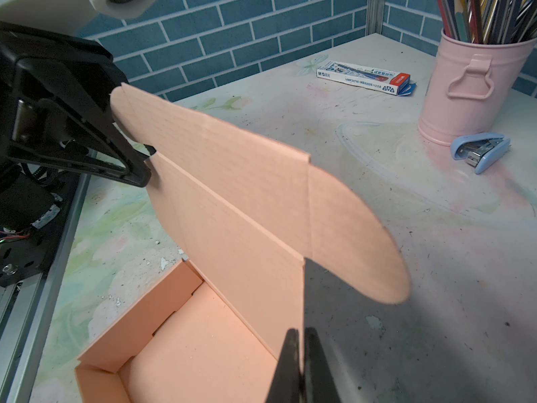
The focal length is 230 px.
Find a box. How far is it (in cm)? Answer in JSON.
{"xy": [388, 81], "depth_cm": 41.9}
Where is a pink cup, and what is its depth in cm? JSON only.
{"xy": [475, 73], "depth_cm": 25.0}
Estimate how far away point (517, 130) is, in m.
0.323
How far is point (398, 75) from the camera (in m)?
0.428
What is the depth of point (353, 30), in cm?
64.5
